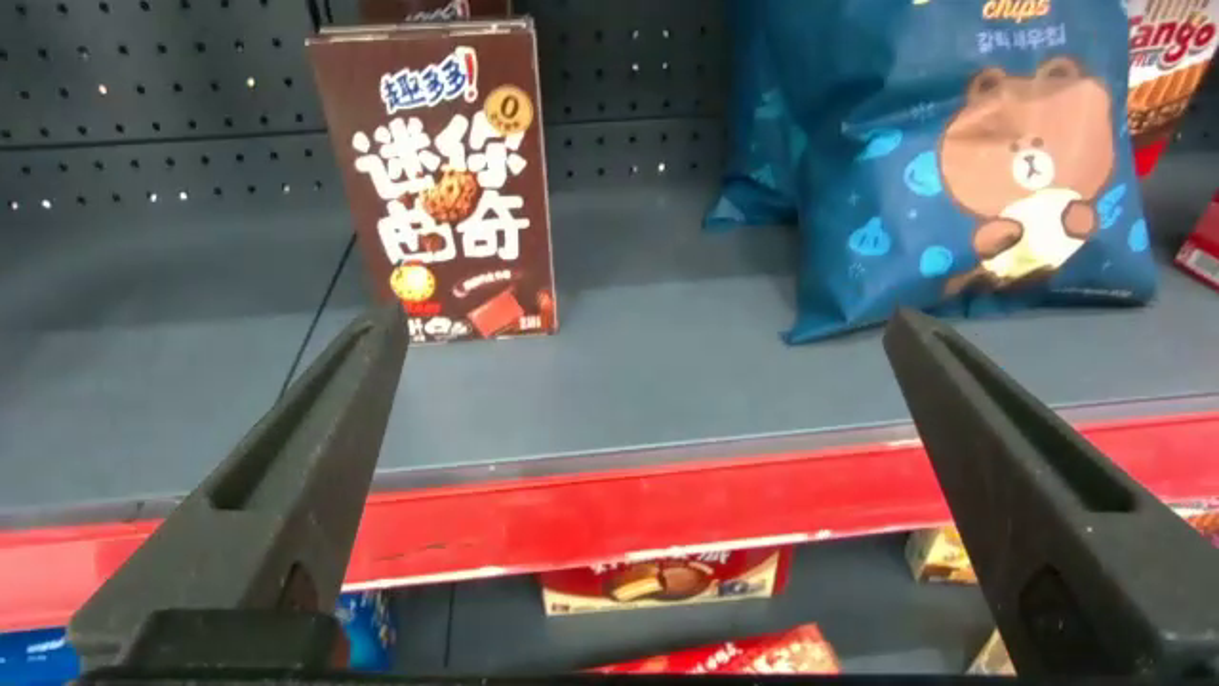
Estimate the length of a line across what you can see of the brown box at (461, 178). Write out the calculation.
Actual size ≈ 9.4 cm
Endpoints: (347, 187), (546, 172)
Size in the image = √((546 - 347)² + (187 - 172)²) = 200 px
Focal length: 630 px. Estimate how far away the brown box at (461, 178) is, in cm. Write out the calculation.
Depth = focal length × actual size / size in the image = 630 × 9.4 / 200 = 29.6 cm
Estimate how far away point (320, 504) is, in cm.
8.4
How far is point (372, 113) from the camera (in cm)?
27.5
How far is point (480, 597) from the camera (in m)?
0.683
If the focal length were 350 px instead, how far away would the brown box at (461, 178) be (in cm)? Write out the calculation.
Depth = focal length × actual size / size in the image = 350 × 9.4 / 200 = 16.4 cm
